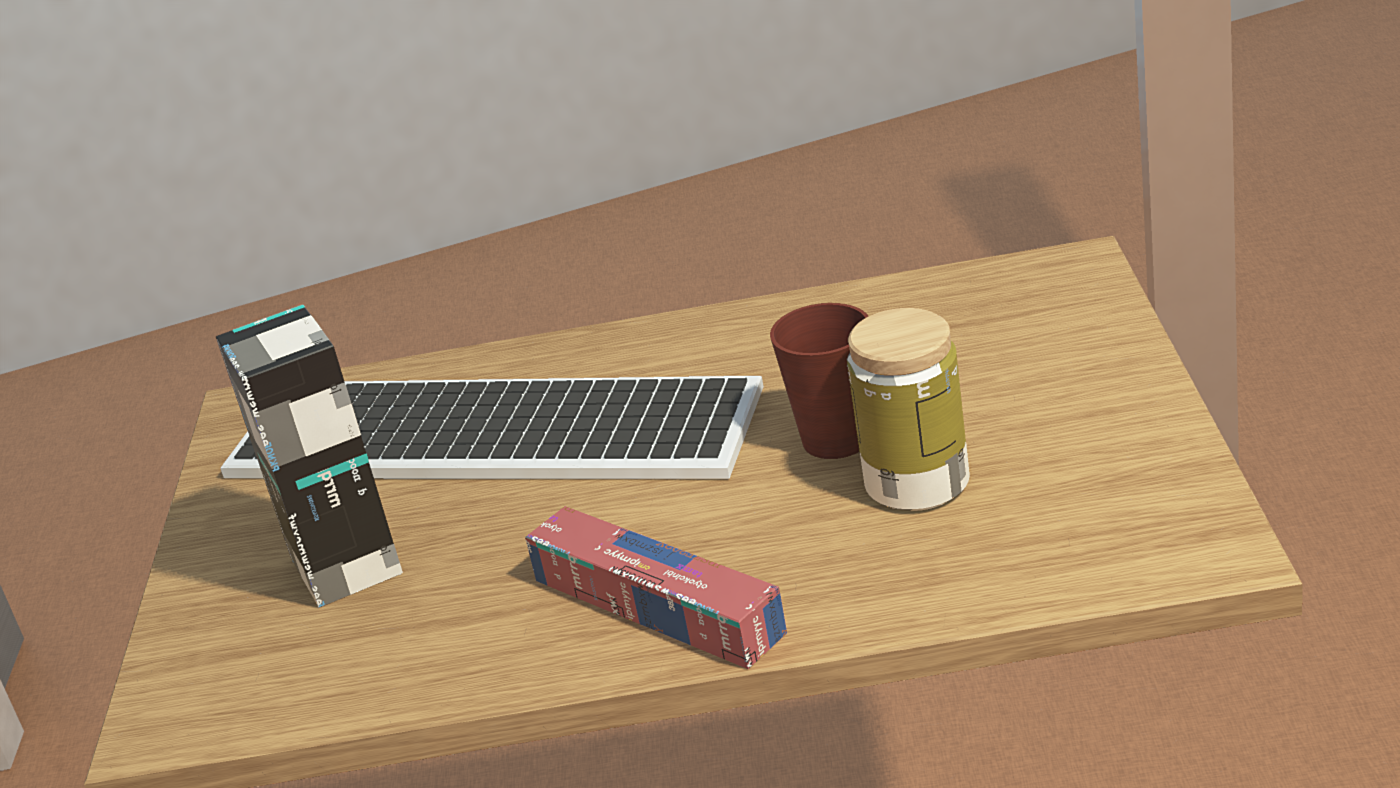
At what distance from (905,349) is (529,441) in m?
0.35

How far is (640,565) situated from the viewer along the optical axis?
1.33 meters

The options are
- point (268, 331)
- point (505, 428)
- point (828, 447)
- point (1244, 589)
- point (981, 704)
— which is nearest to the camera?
point (1244, 589)

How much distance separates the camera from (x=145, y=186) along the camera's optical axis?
3.82 m

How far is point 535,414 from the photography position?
1.57 metres

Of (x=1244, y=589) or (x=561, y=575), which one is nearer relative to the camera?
(x=1244, y=589)

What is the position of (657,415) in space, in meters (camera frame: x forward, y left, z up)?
(1.541, 0.034, -0.017)

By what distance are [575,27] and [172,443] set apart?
117.1 centimetres

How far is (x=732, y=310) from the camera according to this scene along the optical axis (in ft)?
5.58

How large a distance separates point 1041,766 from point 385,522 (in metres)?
1.33

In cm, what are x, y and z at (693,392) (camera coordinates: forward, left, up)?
(156.1, 0.5, 0.1)

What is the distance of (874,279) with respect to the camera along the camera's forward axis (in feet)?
5.60

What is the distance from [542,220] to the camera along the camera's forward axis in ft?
13.49

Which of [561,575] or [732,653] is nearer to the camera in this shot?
[732,653]

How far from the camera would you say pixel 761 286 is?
3708mm

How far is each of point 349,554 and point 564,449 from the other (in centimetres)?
19.8

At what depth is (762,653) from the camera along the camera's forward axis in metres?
1.29
